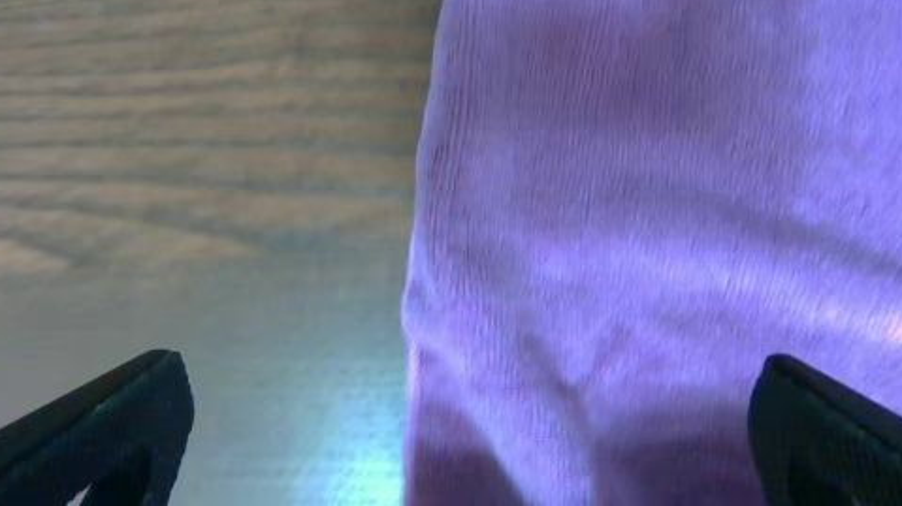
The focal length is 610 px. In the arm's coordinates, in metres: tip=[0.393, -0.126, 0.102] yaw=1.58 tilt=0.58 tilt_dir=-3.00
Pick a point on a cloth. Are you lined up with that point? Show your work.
Cloth: at (742, 147)
Going straight down, the gripper lands at: (490, 310)
Gap right in the image ≈ 0.083 m
Gap up in the image ≈ 0.053 m
Image right, in the arm's axes = (cos(yaw), sin(yaw)) = (cos(1.58), sin(1.58)) = (-0.009, 1.000)
Image up, in the arm's axes = (-sin(yaw), cos(yaw)) = (-1.000, -0.009)
Move = gap right × image right + gap up × image up = 0.083 × (-0.009, 1.000) + 0.053 × (-1.000, -0.009) = (-0.054, 0.083) m
Goal = tip + move = (0.393, -0.126) + (-0.054, 0.083) = (0.339, -0.043) m
Distance to move = √((-0.054)² + 0.083²) = 0.099 m
Lined up (within 0.02 m)? 0.099 ≥ 0.02, so no
